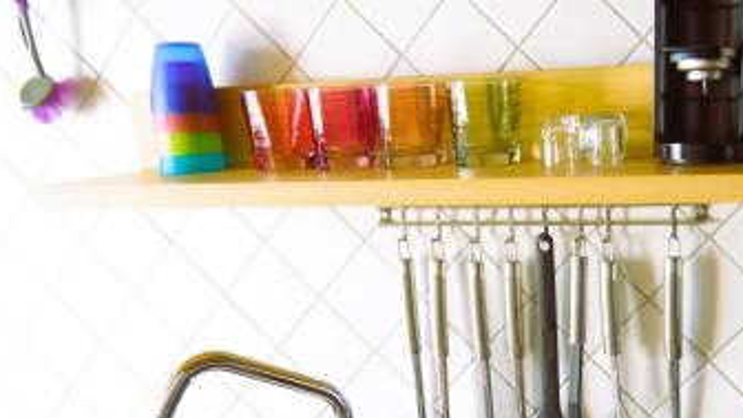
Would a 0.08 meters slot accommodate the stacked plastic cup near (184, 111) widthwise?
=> yes
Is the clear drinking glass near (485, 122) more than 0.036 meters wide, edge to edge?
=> yes
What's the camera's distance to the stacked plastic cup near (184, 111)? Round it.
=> 1.6 meters
